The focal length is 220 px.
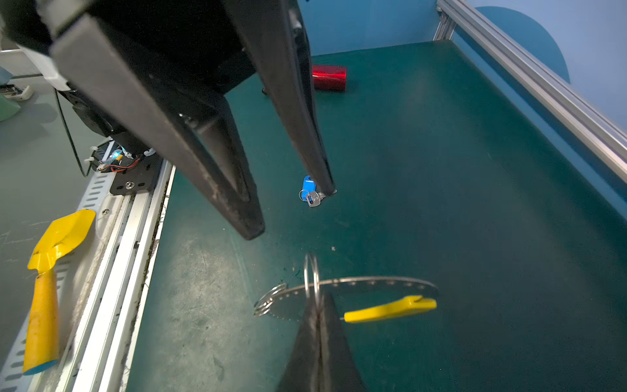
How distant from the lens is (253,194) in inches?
3.96

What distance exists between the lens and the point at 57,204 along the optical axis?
1.240ft

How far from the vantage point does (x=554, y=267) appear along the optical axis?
12.03 inches

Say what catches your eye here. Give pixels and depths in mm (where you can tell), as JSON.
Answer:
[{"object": "key ring", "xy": [373, 281]}, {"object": "small silver split ring", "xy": [311, 274]}, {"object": "blue tag", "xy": [309, 192], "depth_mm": 378}, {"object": "yellow sleeve", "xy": [390, 308]}]

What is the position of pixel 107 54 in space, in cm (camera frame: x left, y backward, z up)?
(6.0, -6.4, 3.5)

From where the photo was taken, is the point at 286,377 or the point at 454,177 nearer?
the point at 286,377

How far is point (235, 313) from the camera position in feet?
0.935

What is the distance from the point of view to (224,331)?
10.84 inches

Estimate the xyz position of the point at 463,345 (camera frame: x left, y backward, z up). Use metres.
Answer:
(-0.178, -0.262, -0.180)

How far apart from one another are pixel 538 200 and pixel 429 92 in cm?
29.1

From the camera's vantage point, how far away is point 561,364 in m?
0.251

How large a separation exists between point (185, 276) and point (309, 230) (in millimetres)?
187

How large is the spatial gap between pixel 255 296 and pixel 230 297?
3.4 cm

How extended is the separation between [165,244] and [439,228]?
42.2cm

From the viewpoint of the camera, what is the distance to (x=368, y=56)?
60.8 centimetres

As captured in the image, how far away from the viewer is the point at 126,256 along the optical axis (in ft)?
1.079

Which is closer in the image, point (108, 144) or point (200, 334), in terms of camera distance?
point (200, 334)
